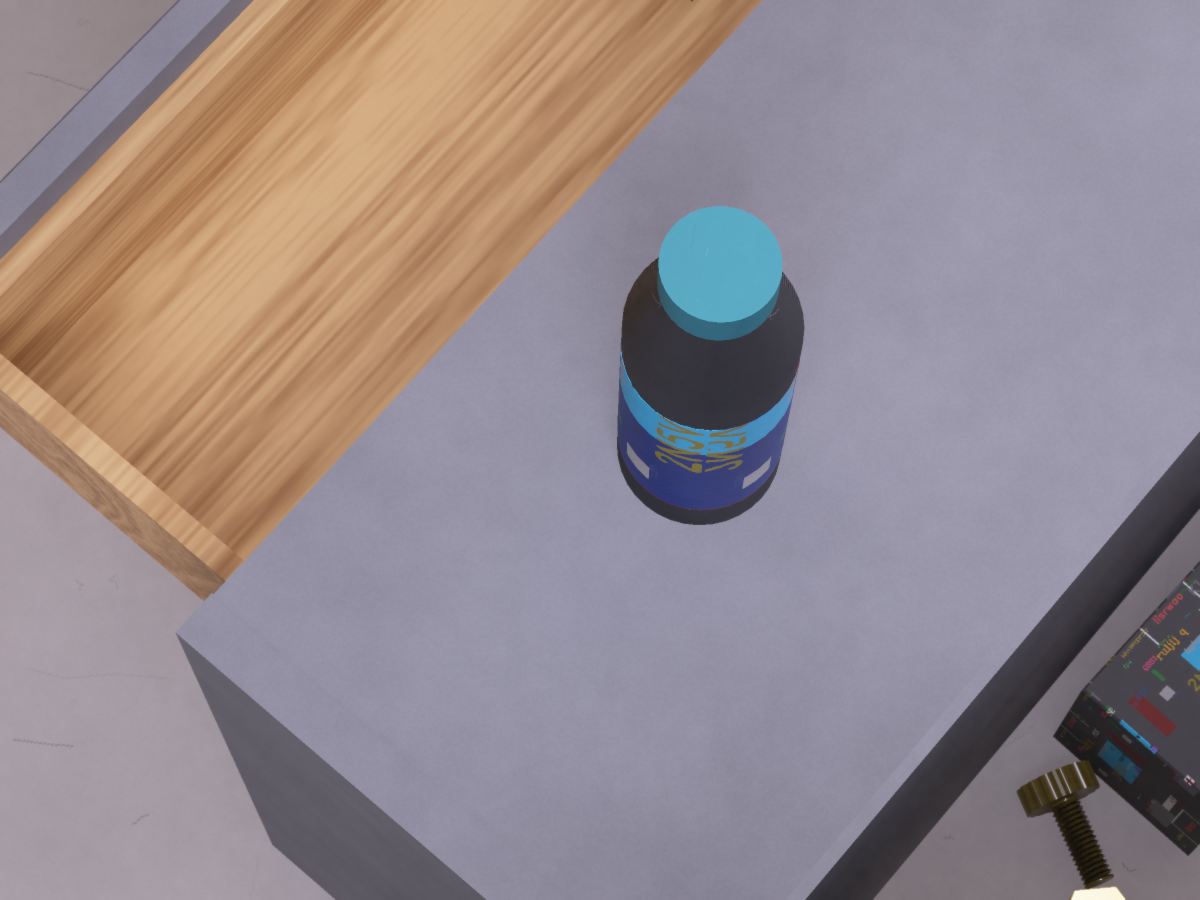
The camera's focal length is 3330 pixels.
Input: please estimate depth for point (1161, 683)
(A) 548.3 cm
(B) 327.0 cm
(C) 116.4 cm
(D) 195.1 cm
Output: C
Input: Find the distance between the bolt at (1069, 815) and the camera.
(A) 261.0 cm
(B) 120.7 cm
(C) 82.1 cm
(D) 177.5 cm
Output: B
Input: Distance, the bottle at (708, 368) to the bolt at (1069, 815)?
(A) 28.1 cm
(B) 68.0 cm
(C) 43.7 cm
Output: C
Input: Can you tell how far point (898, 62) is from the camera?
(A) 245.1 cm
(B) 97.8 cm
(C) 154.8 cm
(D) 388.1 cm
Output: B
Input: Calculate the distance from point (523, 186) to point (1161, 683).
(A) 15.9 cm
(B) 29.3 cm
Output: B
